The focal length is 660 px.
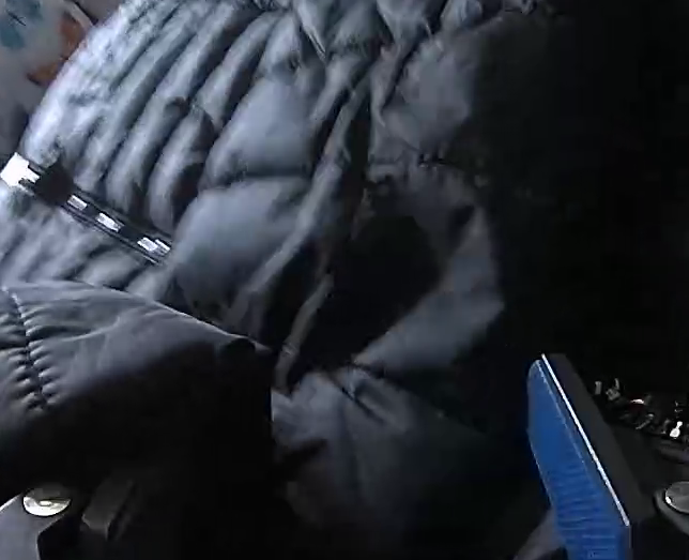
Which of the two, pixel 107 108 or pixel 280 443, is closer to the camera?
pixel 280 443

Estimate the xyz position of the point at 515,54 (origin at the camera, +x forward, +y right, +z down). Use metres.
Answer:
(0.124, 0.035, -0.045)

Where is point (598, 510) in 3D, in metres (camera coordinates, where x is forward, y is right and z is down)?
(0.078, 0.033, 0.031)

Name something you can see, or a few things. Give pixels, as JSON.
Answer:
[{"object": "jacket", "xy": [369, 95]}]

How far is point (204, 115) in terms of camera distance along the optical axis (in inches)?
10.97

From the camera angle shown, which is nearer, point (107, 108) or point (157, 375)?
point (157, 375)

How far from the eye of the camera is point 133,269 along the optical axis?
0.863 ft

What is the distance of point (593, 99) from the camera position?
0.124 m

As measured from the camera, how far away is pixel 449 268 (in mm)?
126

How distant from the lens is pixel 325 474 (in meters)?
0.124

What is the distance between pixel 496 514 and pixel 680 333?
4.8 cm

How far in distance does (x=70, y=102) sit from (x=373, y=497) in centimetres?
36.8

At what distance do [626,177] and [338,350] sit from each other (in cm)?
7.0

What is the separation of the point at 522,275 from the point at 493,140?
0.027 metres

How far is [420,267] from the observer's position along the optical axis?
5.14 inches

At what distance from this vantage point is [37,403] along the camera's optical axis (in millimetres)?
105

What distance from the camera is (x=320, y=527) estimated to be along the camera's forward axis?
12.1 cm
